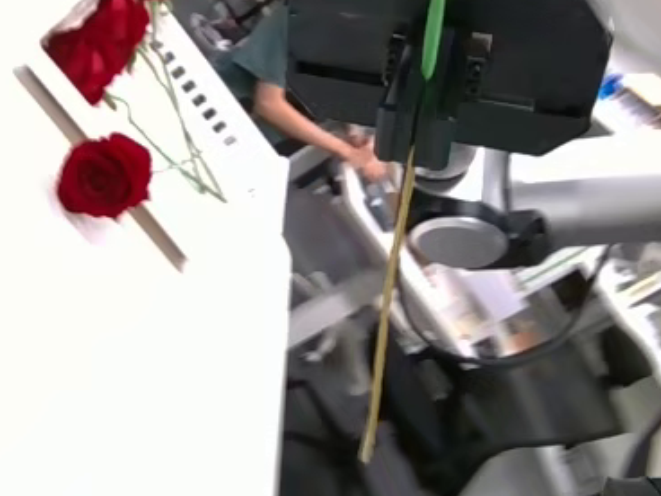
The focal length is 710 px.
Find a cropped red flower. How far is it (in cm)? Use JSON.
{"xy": [112, 38], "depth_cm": 81.8}
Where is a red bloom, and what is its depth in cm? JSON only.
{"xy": [117, 173], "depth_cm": 69.8}
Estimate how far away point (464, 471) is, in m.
2.26
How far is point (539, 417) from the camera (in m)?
2.39
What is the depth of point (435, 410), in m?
2.49
